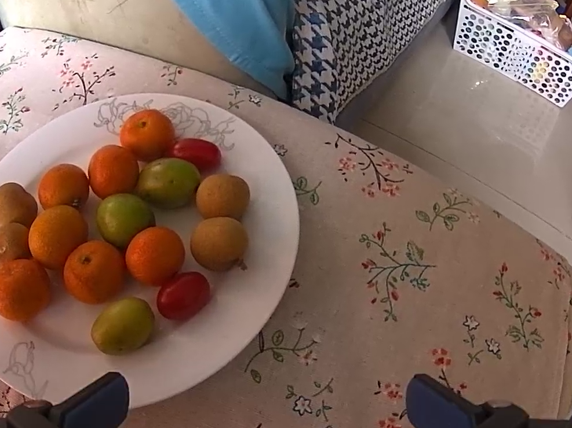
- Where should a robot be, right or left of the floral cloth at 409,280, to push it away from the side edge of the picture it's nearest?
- right
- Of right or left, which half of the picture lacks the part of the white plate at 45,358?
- right
